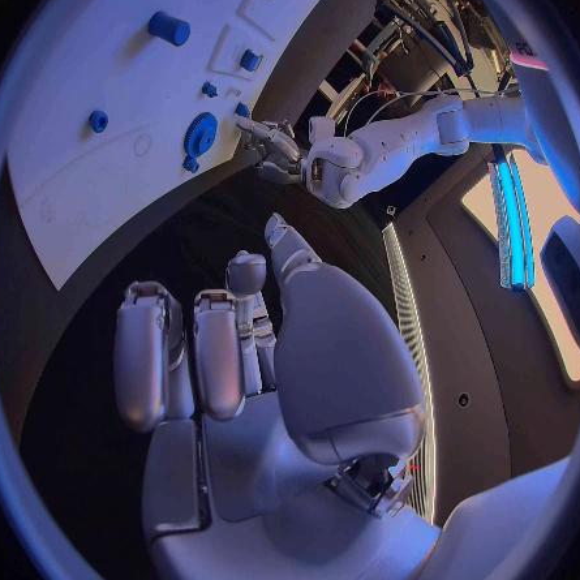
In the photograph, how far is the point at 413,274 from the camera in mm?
1779

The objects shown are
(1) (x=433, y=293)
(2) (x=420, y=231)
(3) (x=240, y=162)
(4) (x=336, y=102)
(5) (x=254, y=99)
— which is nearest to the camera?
(5) (x=254, y=99)

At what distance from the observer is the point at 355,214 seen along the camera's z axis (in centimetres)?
221.7

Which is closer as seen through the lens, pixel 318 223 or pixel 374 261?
pixel 318 223

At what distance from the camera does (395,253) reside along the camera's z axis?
2234mm

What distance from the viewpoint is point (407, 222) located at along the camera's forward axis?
2308mm

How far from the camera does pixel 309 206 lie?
60.05 inches

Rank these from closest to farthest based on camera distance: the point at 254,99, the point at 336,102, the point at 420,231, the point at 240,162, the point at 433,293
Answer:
1. the point at 254,99
2. the point at 240,162
3. the point at 336,102
4. the point at 433,293
5. the point at 420,231

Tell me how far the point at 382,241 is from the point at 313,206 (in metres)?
1.558

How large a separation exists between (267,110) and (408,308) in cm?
192.2

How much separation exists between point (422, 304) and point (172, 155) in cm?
202.9

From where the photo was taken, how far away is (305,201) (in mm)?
1513

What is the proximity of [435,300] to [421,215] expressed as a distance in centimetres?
129.0

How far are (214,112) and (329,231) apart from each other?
57.65 inches

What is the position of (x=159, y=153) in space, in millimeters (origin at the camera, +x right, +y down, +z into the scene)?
(-166, -139, 161)

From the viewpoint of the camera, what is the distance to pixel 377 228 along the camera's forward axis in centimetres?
264.9

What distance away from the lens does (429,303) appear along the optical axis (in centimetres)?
143.3

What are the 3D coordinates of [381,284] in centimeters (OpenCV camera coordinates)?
(103.3, -4.6, 183.5)

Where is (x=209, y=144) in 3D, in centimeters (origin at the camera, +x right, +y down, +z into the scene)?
(-12.5, -18.1, 21.9)

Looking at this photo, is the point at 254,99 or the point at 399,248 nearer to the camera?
the point at 254,99

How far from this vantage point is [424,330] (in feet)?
4.456

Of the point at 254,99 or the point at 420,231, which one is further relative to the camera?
the point at 420,231

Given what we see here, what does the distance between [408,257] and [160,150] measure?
8.199ft
